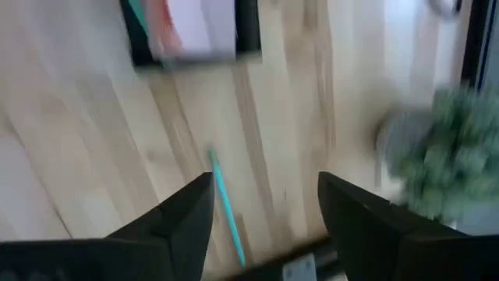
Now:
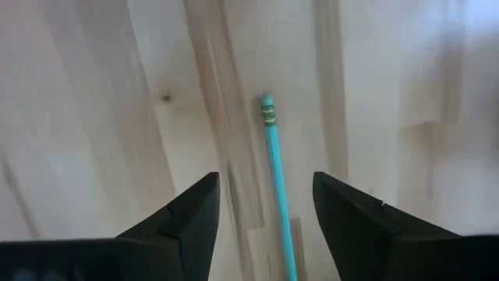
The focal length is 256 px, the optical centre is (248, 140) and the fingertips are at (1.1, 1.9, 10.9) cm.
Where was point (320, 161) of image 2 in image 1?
[250, 180]
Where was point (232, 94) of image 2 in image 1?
[191, 151]
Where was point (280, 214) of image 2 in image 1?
[228, 213]
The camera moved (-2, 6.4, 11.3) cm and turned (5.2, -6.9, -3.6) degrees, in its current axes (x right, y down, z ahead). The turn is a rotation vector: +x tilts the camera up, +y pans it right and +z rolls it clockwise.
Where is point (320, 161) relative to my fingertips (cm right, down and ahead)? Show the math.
Same point in image 1: (250, 180)
Lens distortion: small
With the camera's turn undone = (250, 180) rotated by (-5.2, 6.9, 3.6) degrees = (278, 206)
Shift in y = 206 − 161 = 45 px
Pixels from centre = 206 − 140 = 66 px
Depth = (focal length × move down − pixels from centre × move ahead) / shift = (256 × 6.4 − 66 × 11.3) / 45 = (1638.4 − 745.8) / 45 = 892.6 / 45 = 19.8 cm
Right of the camera = (x − centre x) × depth / focal length = (320 − 248) × 19.8 / 256 = 5.6 cm
Down from the camera = (y − centre y) × depth / focal length = (161 − 140) × 19.8 / 256 = 1.6 cm
From the fingertips = (right, down, depth) − fingertips = (5.6, 1.6, 19.8) − (1.1, 1.9, 10.9) = (4.5, -0.3, 8.9) cm
If I closed now, would that point be between the fingertips? no
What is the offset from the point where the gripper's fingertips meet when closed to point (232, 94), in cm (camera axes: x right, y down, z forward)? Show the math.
Same point in image 1: (191, 151)
Lens distortion: small
With the camera's turn undone = (191, 151) rotated by (-5.2, 6.9, 3.6) degrees = (221, 171)
Shift in y = 171 − 94 = 77 px
Pixels from centre = 171 − 140 = 31 px
Depth = (focal length × move down − pixels from centre × move ahead) / shift = (256 × 6.4 − 31 × 11.3) / 77 = (1638.4 − 350.3) / 77 = 1288.1 / 77 = 16.7 cm
Right of the camera = (x − centre x) × depth / focal length = (232 − 248) × 16.7 / 256 = -1.0 cm
Down from the camera = (y − centre y) × depth / focal length = (94 − 140) × 16.7 / 256 = -3.0 cm
From the fingertips = (right, down, depth) − fingertips = (-1.0, -3.0, 16.7) − (1.1, 1.9, 10.9) = (-2.1, -4.9, 5.8) cm
If I closed now, would that point be between the fingertips? no
